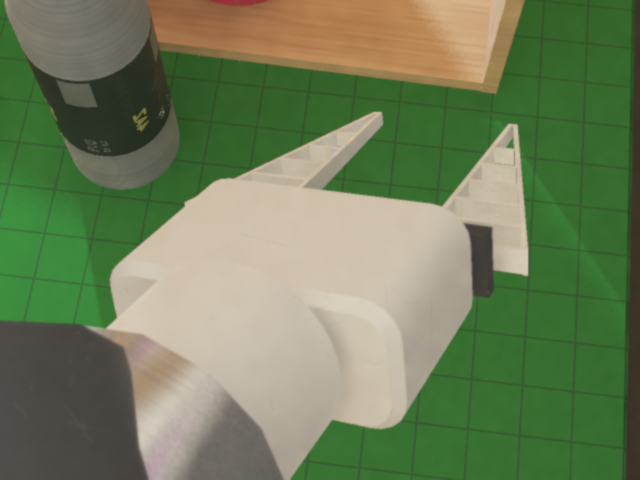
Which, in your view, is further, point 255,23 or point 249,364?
point 255,23

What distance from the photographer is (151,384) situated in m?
0.236

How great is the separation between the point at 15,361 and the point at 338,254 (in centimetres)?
12.1

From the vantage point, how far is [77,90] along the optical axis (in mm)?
498

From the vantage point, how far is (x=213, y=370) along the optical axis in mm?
255

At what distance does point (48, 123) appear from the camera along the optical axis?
0.611m

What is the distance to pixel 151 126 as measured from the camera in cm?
55.2

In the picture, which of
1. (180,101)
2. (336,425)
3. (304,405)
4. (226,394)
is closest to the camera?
(226,394)

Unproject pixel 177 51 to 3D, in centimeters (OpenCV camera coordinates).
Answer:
(-8.1, -10.7, 62.8)

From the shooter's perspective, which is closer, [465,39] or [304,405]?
[304,405]

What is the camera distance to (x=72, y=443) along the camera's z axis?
201 mm

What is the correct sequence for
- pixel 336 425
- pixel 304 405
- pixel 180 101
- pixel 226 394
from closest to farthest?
pixel 226 394 → pixel 304 405 → pixel 336 425 → pixel 180 101

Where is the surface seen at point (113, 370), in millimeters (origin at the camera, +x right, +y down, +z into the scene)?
(-42, 27, 226)

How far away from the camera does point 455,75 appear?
614 millimetres

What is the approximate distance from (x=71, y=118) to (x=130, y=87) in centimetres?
3.8

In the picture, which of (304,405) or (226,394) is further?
(304,405)

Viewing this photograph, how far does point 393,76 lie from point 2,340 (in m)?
0.444

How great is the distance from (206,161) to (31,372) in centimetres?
40.6

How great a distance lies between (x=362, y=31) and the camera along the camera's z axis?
62.4 cm

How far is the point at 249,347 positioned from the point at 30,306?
334 millimetres

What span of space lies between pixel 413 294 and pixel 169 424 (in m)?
0.088

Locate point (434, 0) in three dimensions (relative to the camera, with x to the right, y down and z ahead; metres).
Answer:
(0.065, -0.137, 0.632)

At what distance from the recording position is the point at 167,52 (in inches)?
24.74
